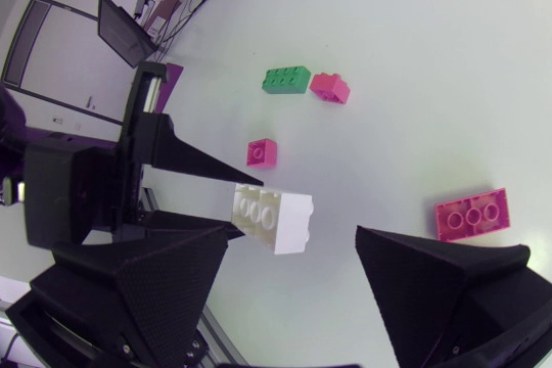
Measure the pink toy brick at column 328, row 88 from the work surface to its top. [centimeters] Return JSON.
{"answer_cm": 3.1}
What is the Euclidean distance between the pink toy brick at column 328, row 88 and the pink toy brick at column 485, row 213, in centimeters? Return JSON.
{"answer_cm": 18.4}
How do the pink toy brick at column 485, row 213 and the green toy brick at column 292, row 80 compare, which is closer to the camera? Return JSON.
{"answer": "pink toy brick"}
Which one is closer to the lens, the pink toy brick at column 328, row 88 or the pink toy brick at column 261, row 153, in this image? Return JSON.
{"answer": "pink toy brick at column 328, row 88"}
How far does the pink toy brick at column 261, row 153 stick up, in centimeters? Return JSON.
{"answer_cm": 2.3}
